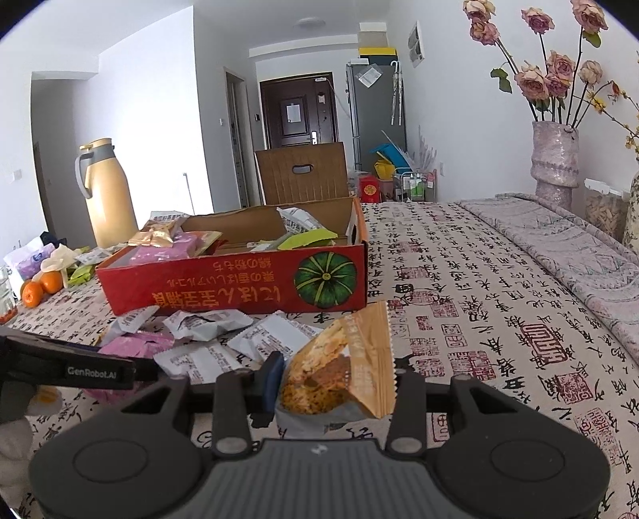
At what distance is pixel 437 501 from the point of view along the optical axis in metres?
0.039

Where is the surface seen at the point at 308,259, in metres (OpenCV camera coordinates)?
(-0.011, -0.026, 0.266)

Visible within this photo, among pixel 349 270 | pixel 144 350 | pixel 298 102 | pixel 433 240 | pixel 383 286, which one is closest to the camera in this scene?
pixel 144 350

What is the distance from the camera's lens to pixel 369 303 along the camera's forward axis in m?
0.305

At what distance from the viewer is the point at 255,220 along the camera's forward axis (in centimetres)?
48.3

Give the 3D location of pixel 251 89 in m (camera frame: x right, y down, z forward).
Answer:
(-1.040, -2.985, 3.642)

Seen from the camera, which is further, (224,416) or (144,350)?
(144,350)

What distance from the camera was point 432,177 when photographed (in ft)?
6.251

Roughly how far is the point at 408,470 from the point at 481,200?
2.572 ft

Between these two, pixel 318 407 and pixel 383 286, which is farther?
pixel 383 286

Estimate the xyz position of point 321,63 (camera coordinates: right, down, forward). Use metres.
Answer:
(0.013, -3.520, 3.682)

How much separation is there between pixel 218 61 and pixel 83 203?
2.390m

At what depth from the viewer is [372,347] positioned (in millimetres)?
109

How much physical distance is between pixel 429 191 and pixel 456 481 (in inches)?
85.86

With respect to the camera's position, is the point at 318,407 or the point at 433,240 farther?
the point at 433,240

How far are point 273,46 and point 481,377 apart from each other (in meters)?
4.970

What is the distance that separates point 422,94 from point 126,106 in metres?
2.923

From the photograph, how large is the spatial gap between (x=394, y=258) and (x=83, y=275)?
57.2cm

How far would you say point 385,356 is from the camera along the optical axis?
10.4cm

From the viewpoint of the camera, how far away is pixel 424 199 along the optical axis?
194.8cm

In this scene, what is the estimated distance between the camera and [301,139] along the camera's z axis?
4.361 m

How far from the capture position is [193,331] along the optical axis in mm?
241

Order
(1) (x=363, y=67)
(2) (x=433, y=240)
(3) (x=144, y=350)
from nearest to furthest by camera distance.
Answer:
(3) (x=144, y=350) < (2) (x=433, y=240) < (1) (x=363, y=67)
